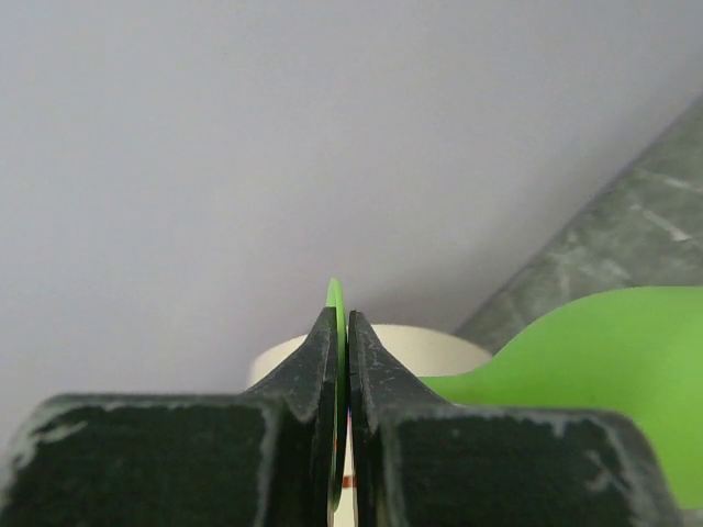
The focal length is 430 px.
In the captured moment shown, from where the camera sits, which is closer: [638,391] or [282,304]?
[638,391]

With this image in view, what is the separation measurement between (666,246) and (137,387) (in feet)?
1.71

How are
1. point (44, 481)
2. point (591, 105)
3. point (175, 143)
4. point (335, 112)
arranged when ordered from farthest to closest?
point (591, 105) → point (335, 112) → point (175, 143) → point (44, 481)

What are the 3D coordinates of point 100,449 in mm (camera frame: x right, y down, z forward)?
(-19, 14, 32)

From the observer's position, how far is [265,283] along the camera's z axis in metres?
0.39

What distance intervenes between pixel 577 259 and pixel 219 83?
1.273ft

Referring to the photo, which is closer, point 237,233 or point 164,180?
point 164,180

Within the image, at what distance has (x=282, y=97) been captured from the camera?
301mm

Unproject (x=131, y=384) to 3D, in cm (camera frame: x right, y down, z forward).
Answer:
(-21.1, 11.4, 41.1)

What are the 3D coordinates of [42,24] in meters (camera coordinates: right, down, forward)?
(-0.171, -0.134, 0.236)

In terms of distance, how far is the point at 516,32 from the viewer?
1.075ft

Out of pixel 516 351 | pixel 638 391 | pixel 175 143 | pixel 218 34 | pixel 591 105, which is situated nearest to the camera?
pixel 638 391

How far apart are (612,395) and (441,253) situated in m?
0.32

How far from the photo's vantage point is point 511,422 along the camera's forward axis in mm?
33

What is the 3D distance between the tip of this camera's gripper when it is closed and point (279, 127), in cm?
21.0

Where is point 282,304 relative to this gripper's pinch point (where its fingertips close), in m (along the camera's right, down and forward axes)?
(-0.067, 0.018, 0.267)

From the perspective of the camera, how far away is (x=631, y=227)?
0.43m

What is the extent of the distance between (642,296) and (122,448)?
0.564ft

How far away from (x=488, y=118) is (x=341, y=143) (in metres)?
0.13

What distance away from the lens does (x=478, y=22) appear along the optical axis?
0.31 metres

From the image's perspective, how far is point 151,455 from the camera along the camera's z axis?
32 millimetres

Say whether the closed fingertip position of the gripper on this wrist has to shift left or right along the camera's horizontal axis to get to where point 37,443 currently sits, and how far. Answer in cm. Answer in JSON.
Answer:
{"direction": "left", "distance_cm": 2.5}

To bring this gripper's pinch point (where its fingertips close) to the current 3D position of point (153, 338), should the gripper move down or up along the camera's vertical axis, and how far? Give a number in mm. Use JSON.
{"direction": "down", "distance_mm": 47}

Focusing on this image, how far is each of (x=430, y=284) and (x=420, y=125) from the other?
0.596ft

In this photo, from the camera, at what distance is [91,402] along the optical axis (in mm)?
35

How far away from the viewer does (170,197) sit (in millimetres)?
317

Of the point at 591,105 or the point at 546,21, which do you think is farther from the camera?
the point at 591,105
